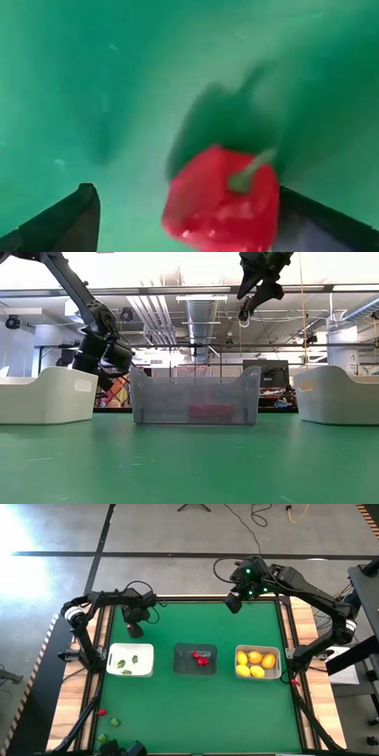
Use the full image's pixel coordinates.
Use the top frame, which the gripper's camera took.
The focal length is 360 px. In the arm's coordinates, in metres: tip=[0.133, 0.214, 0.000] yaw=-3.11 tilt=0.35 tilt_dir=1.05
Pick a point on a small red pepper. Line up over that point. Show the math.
Small red pepper: at (224, 208)
Where the gripper would land: (183, 198)
Error right in the picture ≈ 0.011 m
Error up in the picture ≈ 0.011 m (measured parallel to the ground, though from here the point appears below the landing spot)
Picture right, in the arm's axes = (cos(yaw), sin(yaw)) = (cos(-3.11), sin(-3.11)) = (-1.000, -0.032)
Picture up, in the arm's axes = (-sin(yaw), cos(yaw)) = (0.032, -1.000)
Move = error right × picture right + error up × picture up = 0.011 × (-1.000, -0.032) + 0.011 × (0.032, -1.000) = (-0.011, -0.011) m
Goal = tip + move = (0.133, 0.214) + (-0.011, -0.011) = (0.122, 0.203) m
Distance to move = √((-0.011)² + (-0.011)²) = 0.016 m
Lined up before moving (within 0.02 m)? 0.016 < 0.02, so yes
